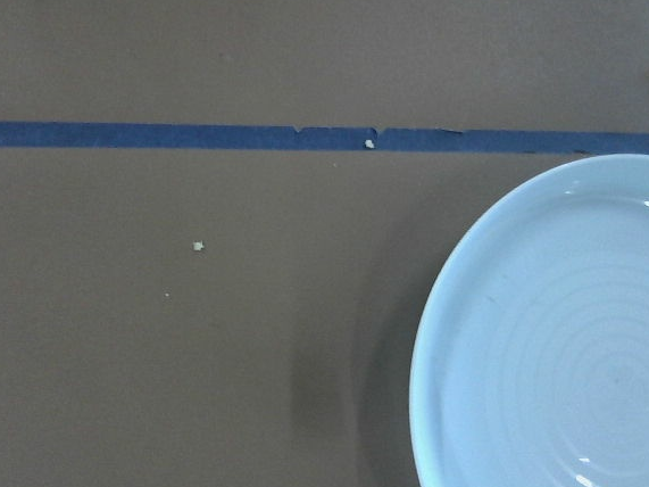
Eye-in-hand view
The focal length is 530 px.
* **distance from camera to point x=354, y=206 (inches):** 8.1
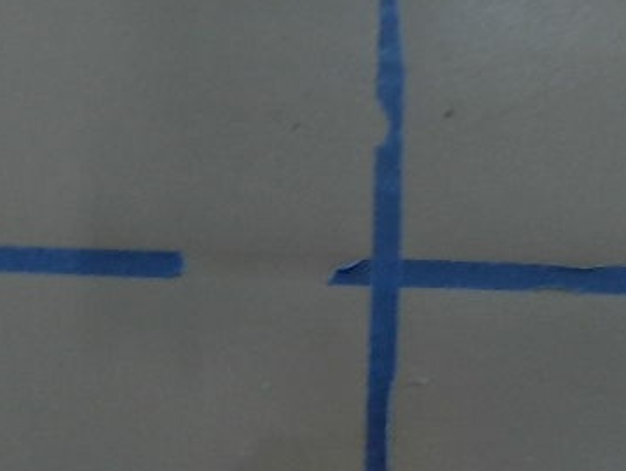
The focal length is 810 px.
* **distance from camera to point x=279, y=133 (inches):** 11.6
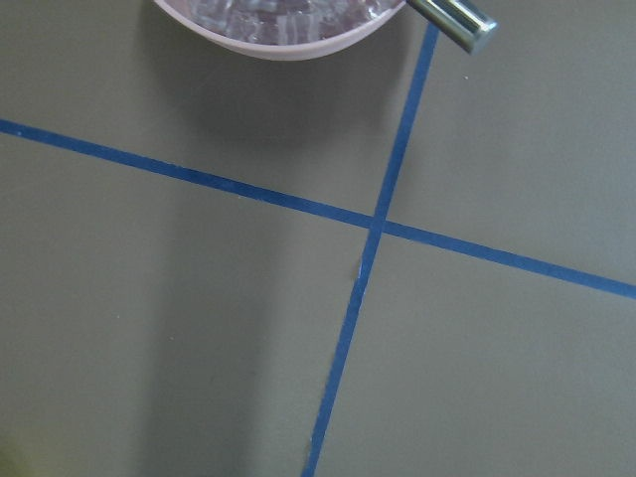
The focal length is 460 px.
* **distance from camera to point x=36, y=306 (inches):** 14.4
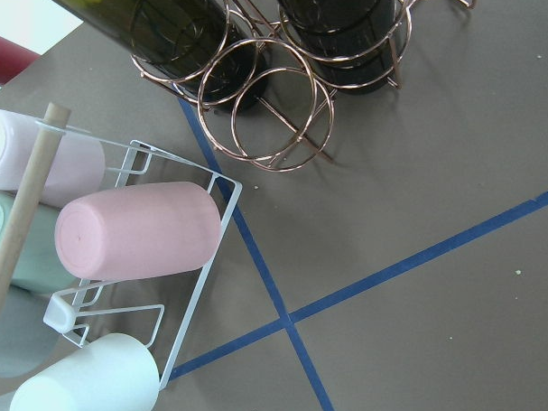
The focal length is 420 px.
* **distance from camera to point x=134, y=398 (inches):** 12.6
